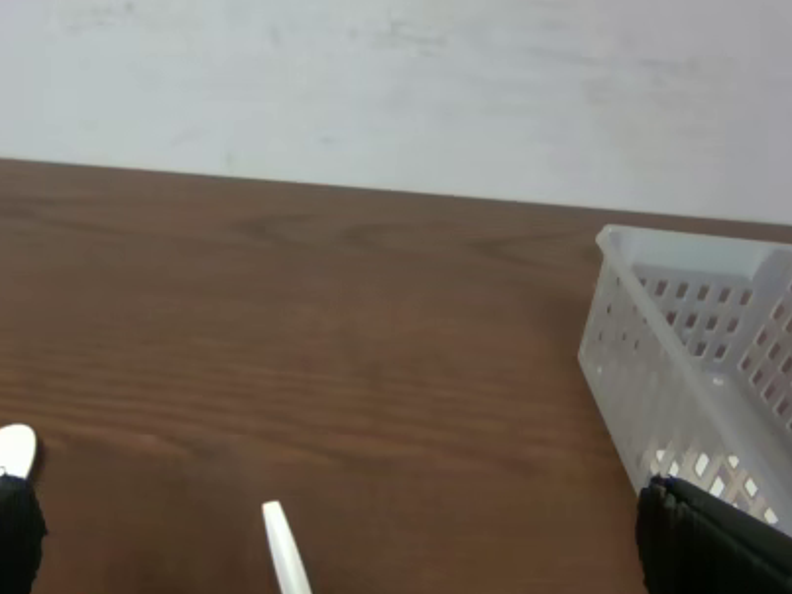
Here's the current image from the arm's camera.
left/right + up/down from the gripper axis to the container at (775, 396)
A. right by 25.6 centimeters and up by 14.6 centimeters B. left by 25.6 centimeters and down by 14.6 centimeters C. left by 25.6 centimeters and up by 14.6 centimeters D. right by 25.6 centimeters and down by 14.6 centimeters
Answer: D
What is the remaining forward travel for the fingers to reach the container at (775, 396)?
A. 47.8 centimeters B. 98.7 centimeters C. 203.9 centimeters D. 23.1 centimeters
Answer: D
